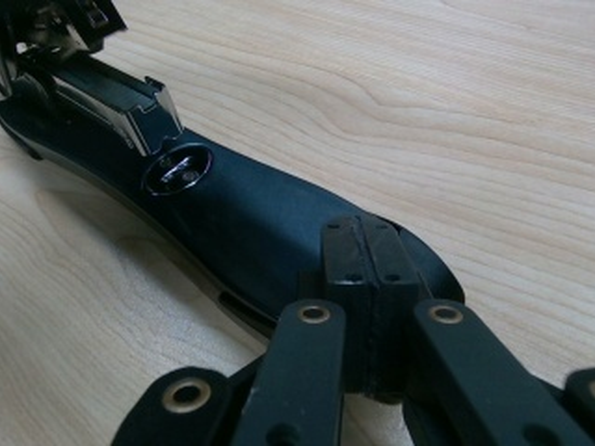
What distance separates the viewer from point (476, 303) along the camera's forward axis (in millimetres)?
118

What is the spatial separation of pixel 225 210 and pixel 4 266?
0.299 ft

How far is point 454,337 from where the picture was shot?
0.06m

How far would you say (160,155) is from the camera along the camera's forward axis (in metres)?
0.15

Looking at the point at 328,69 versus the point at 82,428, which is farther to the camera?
the point at 328,69

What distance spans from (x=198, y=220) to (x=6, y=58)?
0.11m

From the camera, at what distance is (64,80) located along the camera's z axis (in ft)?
0.51

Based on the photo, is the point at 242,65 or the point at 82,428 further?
the point at 242,65

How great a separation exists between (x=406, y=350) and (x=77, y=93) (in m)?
0.15

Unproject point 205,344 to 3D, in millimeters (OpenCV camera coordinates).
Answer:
(-28, 37, 125)

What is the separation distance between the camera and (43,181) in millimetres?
188

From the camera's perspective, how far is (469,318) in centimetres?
6.7

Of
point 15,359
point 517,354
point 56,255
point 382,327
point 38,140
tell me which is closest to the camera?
point 382,327

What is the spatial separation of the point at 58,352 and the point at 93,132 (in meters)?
0.09

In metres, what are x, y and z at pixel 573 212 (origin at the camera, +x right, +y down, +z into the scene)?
(0.095, -0.004, 0.133)

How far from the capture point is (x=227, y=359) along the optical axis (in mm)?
117

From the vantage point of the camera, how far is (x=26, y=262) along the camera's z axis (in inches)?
6.21
